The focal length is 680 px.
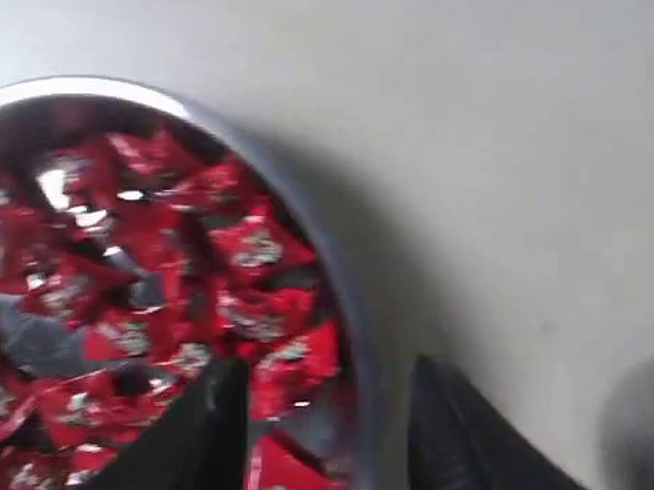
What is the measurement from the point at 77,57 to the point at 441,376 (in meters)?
0.253

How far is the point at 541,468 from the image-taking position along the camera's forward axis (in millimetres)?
82

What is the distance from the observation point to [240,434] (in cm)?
11.0

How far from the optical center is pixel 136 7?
0.292 metres

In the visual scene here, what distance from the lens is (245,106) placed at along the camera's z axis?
0.279 meters

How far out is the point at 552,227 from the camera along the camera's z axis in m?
0.249

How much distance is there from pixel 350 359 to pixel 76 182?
130 millimetres

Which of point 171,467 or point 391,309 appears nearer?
point 171,467

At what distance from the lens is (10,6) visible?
30.7 cm

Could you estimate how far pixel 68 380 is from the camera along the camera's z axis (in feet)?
0.946

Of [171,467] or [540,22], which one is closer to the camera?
[171,467]

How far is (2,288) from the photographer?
0.280 meters

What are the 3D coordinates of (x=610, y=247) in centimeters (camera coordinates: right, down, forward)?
(10.2, 0.1, 24.4)

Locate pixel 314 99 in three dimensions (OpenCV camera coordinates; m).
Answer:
(-0.005, -0.059, 0.272)

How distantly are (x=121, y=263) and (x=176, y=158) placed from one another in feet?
0.176

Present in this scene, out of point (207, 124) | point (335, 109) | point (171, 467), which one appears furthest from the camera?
point (335, 109)

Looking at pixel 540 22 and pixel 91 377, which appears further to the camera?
pixel 91 377

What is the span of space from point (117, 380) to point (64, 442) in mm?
34

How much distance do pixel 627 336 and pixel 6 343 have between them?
0.254m

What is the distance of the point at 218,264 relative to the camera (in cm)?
26.9

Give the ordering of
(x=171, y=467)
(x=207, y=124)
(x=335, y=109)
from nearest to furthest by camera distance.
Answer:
(x=171, y=467), (x=207, y=124), (x=335, y=109)

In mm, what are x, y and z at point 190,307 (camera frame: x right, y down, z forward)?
(-54, 25, 271)

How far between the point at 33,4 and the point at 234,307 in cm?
16.9
